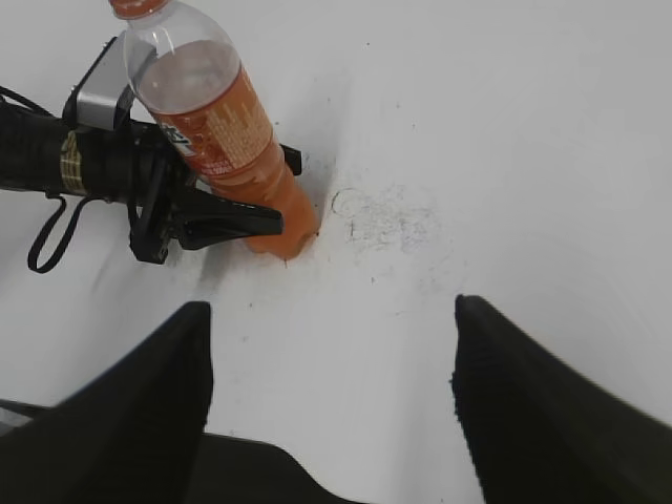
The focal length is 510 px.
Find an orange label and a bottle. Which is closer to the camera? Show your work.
Orange label: at (221, 137), depth ≈ 27.8 cm
Bottle: at (187, 74), depth ≈ 25.2 cm
Depths: 25.2 < 27.8
Closer to the camera: bottle
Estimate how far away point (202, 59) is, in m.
0.25
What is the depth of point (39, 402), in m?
0.39
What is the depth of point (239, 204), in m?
0.33
